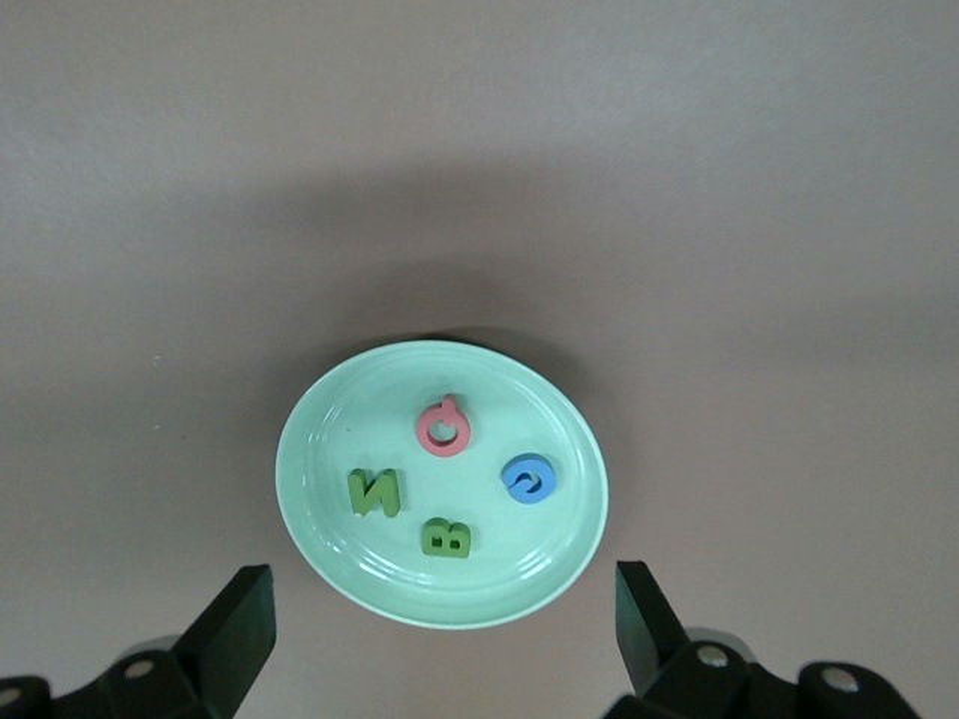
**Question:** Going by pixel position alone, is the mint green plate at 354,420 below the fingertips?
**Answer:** no

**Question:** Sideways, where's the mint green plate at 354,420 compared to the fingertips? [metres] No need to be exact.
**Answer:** 0.07 metres left

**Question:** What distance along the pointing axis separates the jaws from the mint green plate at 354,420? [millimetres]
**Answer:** 194 millimetres

